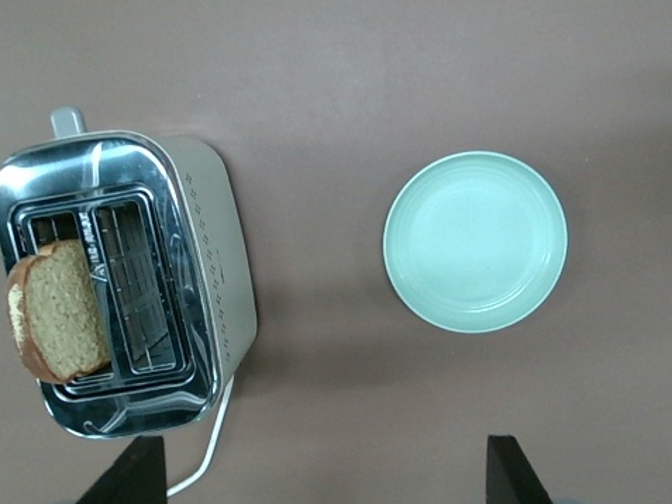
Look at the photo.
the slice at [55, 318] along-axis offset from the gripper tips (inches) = 9.8
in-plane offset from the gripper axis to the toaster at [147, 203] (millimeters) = left by 156, up by 69
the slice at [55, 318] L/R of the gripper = left
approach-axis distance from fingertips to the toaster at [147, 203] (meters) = 0.263
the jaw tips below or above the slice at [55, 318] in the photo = below
